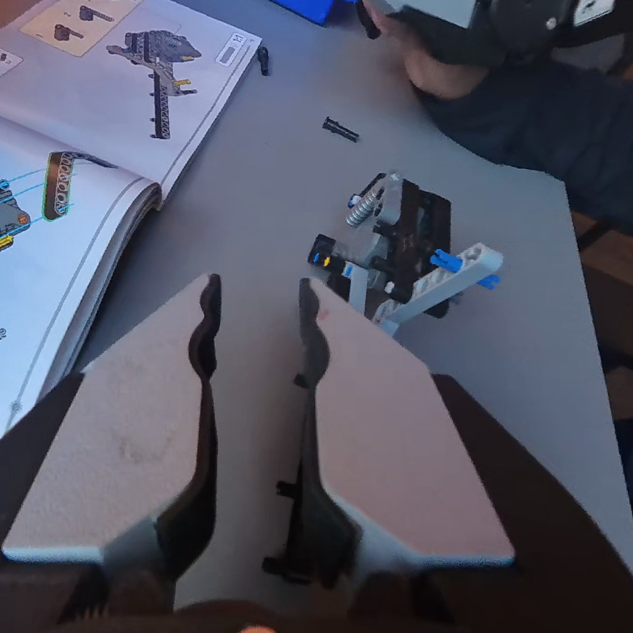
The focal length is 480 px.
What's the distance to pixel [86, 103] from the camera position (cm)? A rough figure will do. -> 24
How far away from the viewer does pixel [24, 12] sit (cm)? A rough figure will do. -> 27
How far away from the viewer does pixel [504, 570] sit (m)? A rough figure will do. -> 0.06
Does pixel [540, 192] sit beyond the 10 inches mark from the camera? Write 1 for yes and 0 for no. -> 1
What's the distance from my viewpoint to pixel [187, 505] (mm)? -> 68
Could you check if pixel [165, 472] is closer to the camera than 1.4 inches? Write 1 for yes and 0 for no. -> 0
